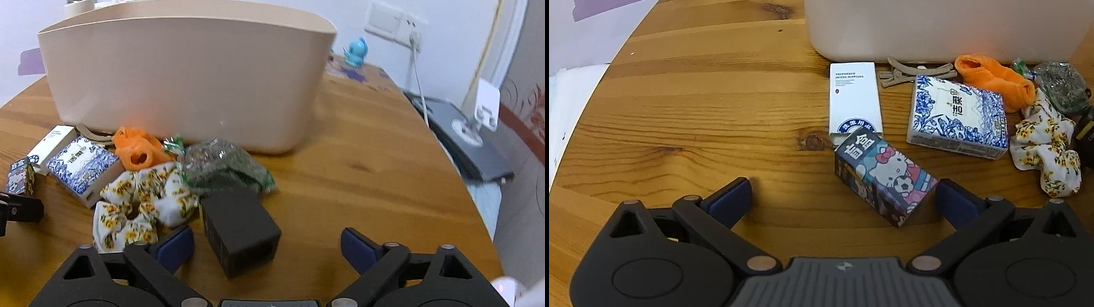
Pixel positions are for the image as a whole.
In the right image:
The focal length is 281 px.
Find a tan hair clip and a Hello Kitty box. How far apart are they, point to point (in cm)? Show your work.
Tan hair clip: at (904, 74), depth ≈ 20.6 cm
Hello Kitty box: at (884, 175), depth ≈ 13.5 cm
Gap across the image ≈ 6.5 cm
Depth gap = 20.6 − 13.5 = 7.1 cm
Total distance = √(gap across the image² + depth gap²) = √(6.5² + 7.1²) = 9.6 cm
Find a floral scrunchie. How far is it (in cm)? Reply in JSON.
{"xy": [1045, 149], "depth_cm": 14.3}
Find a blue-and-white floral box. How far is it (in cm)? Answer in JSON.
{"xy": [957, 119], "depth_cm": 16.0}
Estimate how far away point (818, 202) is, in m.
0.150
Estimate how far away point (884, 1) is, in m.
0.162
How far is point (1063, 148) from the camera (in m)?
0.153
